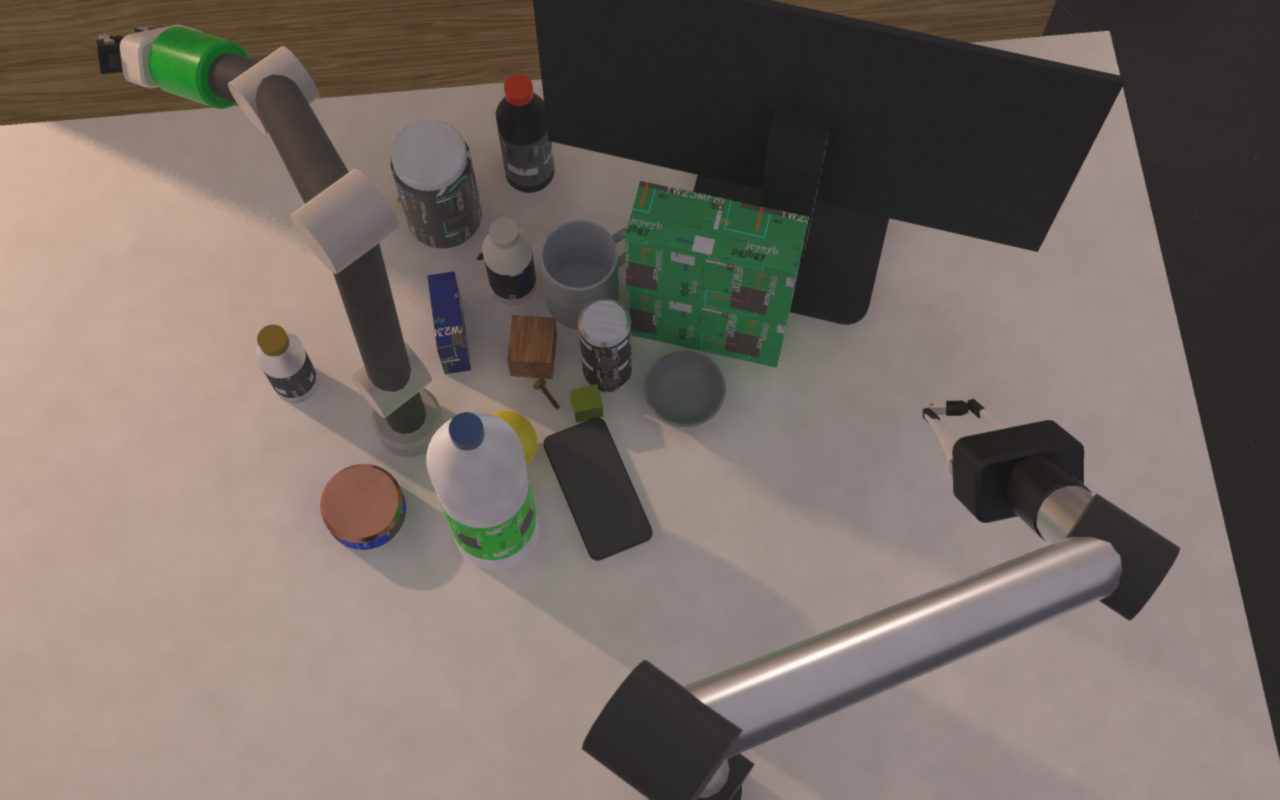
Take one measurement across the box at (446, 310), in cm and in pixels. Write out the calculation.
Physical size ≈ 10.7 cm
Endpoints: (442, 273), (455, 372)
Size in the image = √((455 − 442)² + (372 − 273)²) = 100 px
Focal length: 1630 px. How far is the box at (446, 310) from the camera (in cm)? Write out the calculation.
Distance = focal length × physical size ÷ size in the image = 1630 × 10.7 ÷ 100 = 174.4 cm
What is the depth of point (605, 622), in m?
1.661
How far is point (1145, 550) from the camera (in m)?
1.145
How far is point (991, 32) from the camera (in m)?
2.193
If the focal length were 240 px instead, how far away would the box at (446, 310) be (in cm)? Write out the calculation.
Distance = focal length × physical size ÷ size in the image = 240 × 10.7 ÷ 100 = 25.7 cm
